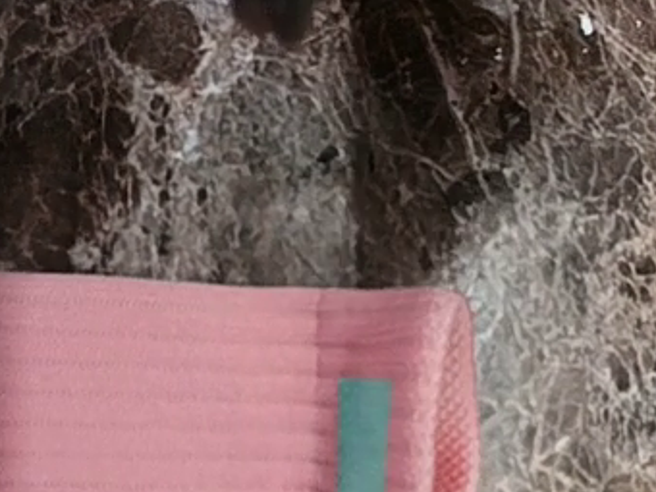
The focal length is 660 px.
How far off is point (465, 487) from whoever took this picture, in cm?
9.7 cm, roughly.
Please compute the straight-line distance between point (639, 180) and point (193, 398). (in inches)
Close to 3.9 in.
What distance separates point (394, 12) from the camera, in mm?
That's 124 mm.
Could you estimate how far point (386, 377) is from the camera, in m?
About 0.099 m from the camera.
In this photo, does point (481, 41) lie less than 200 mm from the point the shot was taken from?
yes
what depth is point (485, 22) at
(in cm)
The camera is 12.7 cm from point (485, 22).
